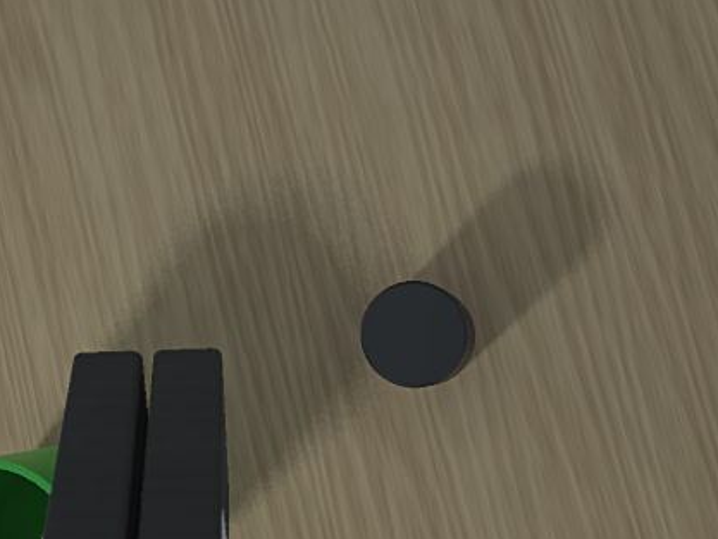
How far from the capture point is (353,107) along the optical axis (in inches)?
18.12

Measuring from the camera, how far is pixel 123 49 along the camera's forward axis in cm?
48.1

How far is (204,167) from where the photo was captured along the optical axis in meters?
0.470

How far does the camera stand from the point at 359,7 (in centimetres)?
46.3

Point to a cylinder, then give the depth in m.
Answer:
(417,334), 0.410 m

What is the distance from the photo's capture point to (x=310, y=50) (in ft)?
1.527

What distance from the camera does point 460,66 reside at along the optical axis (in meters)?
0.454
